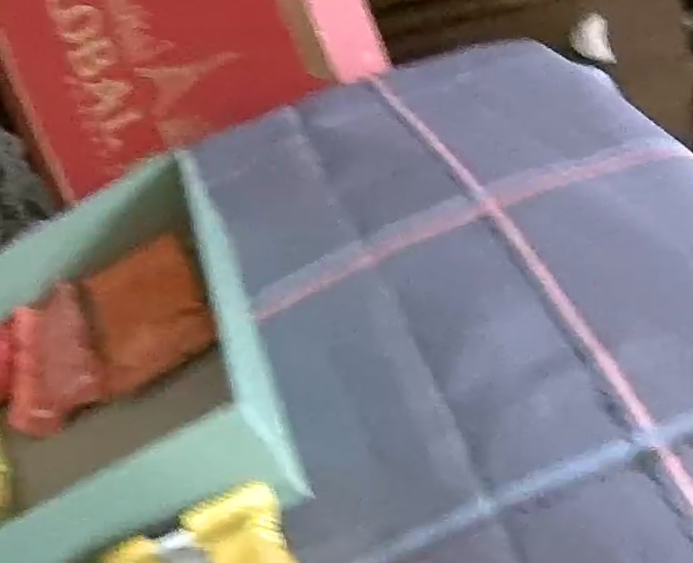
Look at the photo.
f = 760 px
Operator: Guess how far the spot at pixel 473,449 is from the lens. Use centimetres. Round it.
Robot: 28
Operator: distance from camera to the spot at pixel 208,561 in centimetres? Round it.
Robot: 24
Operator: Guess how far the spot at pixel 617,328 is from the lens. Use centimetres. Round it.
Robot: 30
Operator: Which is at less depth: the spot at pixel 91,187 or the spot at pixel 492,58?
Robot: spot at pixel 492,58
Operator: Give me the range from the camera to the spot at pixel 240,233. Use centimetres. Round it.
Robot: 46
